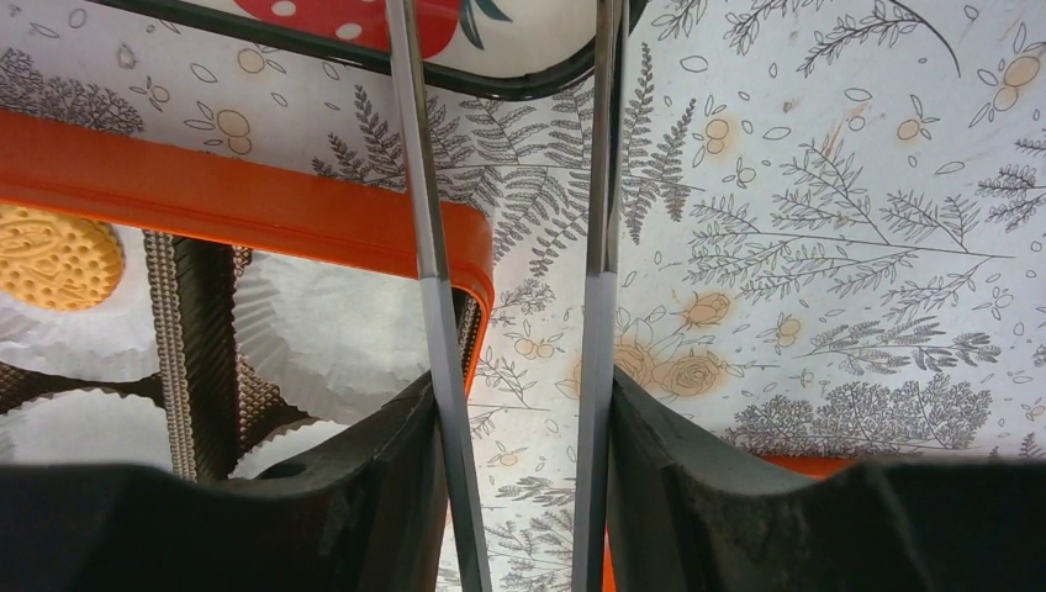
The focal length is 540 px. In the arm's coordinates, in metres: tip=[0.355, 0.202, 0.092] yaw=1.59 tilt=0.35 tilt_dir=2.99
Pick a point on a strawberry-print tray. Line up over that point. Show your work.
Strawberry-print tray: at (506, 49)
Where the gripper would land: (514, 239)
Gap right in the image ≈ -0.002 m
Gap up in the image ≈ 0.074 m
Image right, in the arm's axes = (cos(yaw), sin(yaw)) = (cos(1.59), sin(1.59)) = (-0.019, 1.000)
Image up, in the arm's axes = (-sin(yaw), cos(yaw)) = (-1.000, -0.019)
Move = gap right × image right + gap up × image up = -0.002 × (-0.019, 1.000) + 0.074 × (-1.000, -0.019) = (-0.074, -0.003) m
Target = tip + move = (0.355, 0.202) + (-0.074, -0.003) = (0.281, 0.199) m
Distance to move = √((-0.074)² + (-0.003)²) = 0.074 m
Lined up before moving (within 0.02 m)? 0.074 ≥ 0.02, so no
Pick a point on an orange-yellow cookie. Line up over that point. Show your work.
Orange-yellow cookie: at (59, 249)
Where the gripper would land: (514, 239)
Gap right in the image ≈ -0.169 m
Gap up in the image ≈ 0.010 m
Image right, in the arm's axes = (cos(yaw), sin(yaw)) = (cos(1.59), sin(1.59)) = (-0.019, 1.000)
Image up, in the arm's axes = (-sin(yaw), cos(yaw)) = (-1.000, -0.019)
Move = gap right × image right + gap up × image up = -0.169 × (-0.019, 1.000) + 0.010 × (-1.000, -0.019) = (-0.007, -0.169) m
Target = tip + move = (0.355, 0.202) + (-0.007, -0.169) = (0.348, 0.033) m
Distance to move = √((-0.007)² + (-0.169)²) = 0.169 m
Lined up before moving (within 0.02 m)? 0.169 ≥ 0.02, so no
